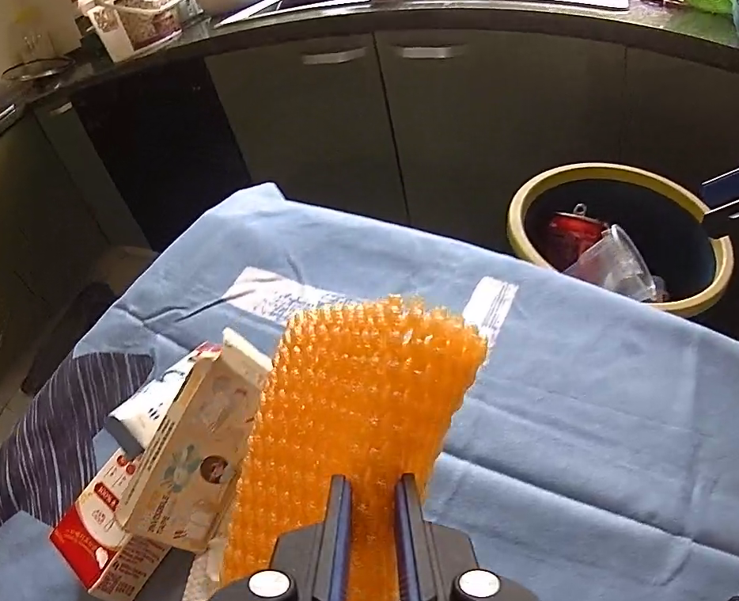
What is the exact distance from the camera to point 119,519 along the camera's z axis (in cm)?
19.9

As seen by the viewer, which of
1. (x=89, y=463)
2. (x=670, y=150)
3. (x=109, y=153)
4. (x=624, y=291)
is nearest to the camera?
(x=89, y=463)

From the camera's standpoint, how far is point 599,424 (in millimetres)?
248

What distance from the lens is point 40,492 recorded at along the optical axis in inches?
10.72

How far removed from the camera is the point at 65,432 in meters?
0.299

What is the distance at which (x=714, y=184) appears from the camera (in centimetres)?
28.9

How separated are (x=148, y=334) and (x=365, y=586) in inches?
11.69

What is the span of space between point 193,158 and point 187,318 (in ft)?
3.135

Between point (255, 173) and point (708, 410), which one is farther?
point (255, 173)

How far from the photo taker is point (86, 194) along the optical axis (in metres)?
1.545

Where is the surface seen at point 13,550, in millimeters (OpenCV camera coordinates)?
(-256, 165, 242)

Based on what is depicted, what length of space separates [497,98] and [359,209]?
426 mm

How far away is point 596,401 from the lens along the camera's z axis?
0.258m

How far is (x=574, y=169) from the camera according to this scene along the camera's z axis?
0.501 m

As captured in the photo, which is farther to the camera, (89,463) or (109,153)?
(109,153)

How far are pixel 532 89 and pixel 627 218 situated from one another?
0.982 feet

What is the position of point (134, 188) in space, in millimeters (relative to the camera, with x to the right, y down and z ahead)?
(-732, -373, 1388)

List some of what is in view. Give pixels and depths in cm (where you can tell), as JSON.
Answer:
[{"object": "soft blue cloth", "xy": [612, 422], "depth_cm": 24.7}, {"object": "bumpy orange foam net", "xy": [358, 407]}]
